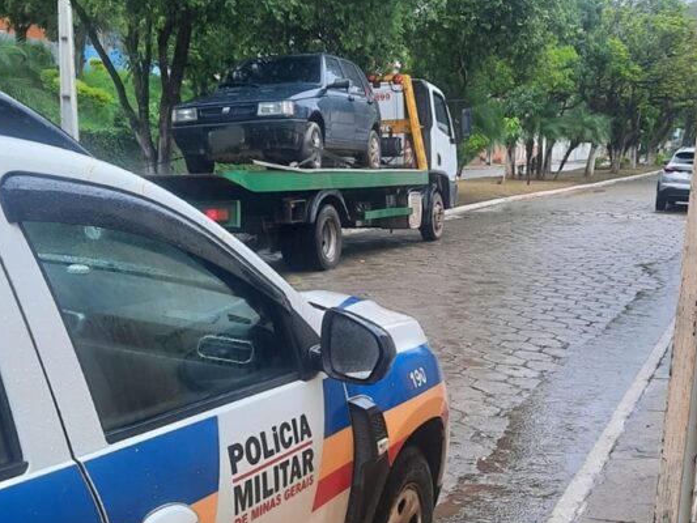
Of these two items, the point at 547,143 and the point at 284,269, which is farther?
the point at 547,143

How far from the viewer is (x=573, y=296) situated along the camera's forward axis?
10177 mm

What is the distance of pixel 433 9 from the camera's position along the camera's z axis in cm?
1671

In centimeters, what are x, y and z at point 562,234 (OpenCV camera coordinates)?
(401, -50, 1640)

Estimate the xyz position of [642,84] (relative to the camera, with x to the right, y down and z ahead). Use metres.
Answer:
(14.27, -8.59, 42.66)

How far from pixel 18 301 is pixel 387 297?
26.7 feet

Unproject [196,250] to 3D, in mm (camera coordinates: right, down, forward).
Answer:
(-394, -29, 2253)

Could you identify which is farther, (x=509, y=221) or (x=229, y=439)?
(x=509, y=221)

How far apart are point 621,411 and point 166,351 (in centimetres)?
452

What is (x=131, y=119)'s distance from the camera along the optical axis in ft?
52.2

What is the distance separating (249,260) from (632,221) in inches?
718

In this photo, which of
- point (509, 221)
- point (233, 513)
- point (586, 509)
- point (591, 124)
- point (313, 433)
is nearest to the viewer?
point (233, 513)

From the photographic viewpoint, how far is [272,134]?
10.6 metres

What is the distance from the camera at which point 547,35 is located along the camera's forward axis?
20.5 m

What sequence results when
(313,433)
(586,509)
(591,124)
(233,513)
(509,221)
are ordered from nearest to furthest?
(233,513), (313,433), (586,509), (509,221), (591,124)

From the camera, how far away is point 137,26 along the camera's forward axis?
1345 centimetres

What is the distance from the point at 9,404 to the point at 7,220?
0.36 metres

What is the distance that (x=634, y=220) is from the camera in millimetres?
19770

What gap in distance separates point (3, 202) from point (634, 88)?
146 feet

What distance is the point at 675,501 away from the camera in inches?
119

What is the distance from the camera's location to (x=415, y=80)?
50.2 feet

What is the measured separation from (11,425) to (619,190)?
3238 cm
